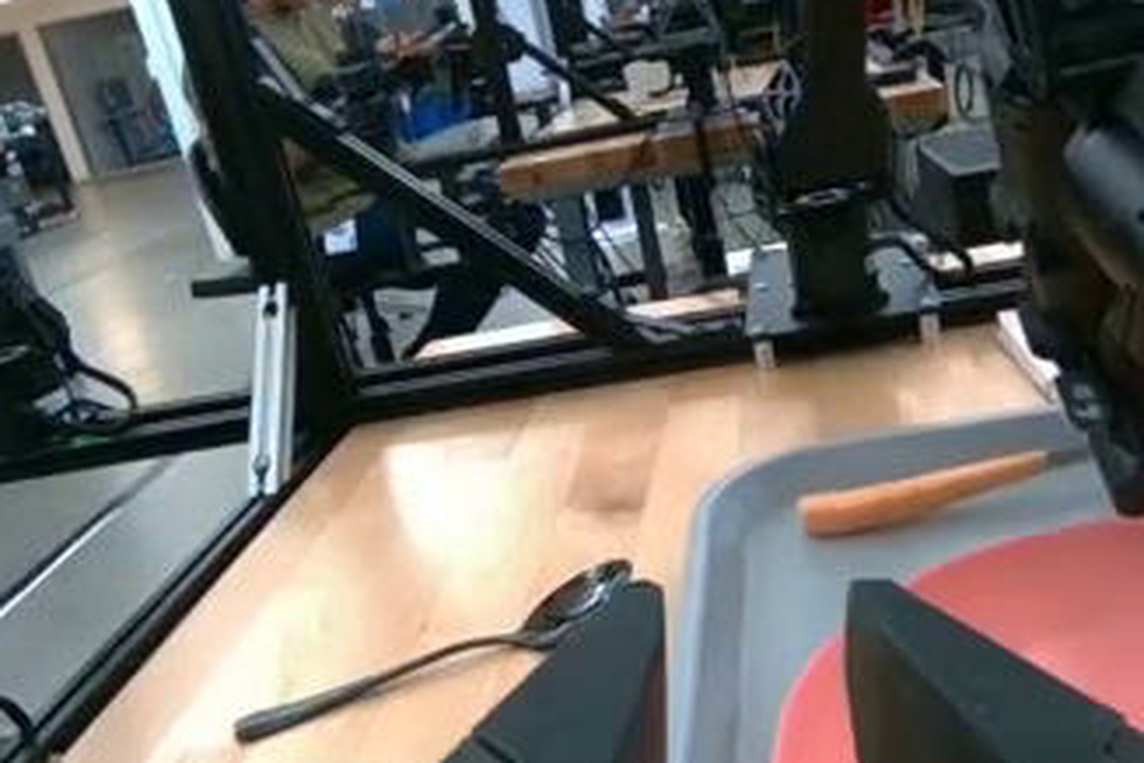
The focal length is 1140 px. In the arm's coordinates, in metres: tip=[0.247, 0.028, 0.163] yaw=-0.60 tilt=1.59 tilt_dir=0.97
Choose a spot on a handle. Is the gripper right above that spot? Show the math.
Handle: at (935, 495)
Going straight down, the gripper lands: below the picture
Error right in the picture: about 0.080 m
Error up in the picture: about 0.377 m
Picture right, in the arm's axes = (cos(yaw), sin(yaw)) = (cos(-0.60), sin(-0.60)) = (0.825, -0.565)
Picture up, in the arm's axes = (-sin(yaw), cos(yaw)) = (0.565, 0.825)
Move = error right * picture right + error up * picture up = 0.080 * (0.825, -0.565) + 0.377 * (0.565, 0.825) = (0.279, 0.266) m
Goal = tip + move = (0.247, 0.028) + (0.279, 0.266) = (0.526, 0.294) m
Length of the move = sqrt(0.279^2 + 0.266^2) = 0.385 m
Lined up (within 0.02 m)? 0.385 >= 0.02, so no
